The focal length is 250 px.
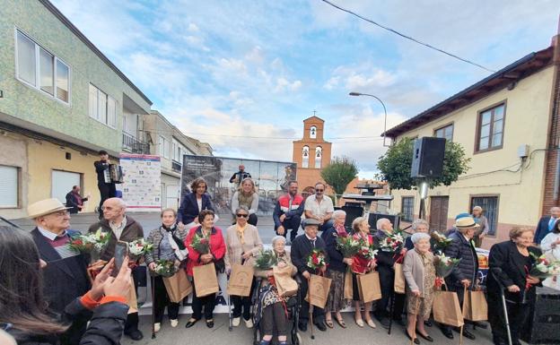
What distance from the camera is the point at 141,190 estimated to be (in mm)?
7355

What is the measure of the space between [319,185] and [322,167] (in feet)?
99.6

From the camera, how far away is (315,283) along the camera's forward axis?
354 cm

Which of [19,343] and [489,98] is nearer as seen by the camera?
[19,343]

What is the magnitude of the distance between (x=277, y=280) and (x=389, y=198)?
7.57 metres

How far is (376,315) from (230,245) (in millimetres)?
2671

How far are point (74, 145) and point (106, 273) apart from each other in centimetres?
1405

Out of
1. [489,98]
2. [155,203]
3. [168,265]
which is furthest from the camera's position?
[489,98]

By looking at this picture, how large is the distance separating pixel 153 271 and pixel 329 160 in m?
33.0

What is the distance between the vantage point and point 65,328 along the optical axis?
44.5 inches

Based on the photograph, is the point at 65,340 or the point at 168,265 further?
the point at 168,265

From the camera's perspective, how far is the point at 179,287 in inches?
139

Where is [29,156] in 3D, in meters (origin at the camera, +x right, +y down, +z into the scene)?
(-10.01, -0.64, 9.95)

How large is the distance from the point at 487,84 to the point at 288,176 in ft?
32.6

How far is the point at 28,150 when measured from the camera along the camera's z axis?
9891 mm

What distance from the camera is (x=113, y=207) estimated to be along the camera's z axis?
10.6ft

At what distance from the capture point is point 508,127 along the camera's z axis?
9938 millimetres

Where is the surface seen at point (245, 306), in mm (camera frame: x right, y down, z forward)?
(-512, 1996, 3697)

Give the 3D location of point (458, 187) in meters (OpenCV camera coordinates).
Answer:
(8.93, 0.76, 12.50)

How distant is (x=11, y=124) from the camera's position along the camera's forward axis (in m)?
8.95

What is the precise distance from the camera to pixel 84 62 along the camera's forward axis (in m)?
11.3

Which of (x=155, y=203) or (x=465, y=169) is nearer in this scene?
(x=155, y=203)

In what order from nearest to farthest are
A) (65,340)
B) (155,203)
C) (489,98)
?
(65,340) < (155,203) < (489,98)
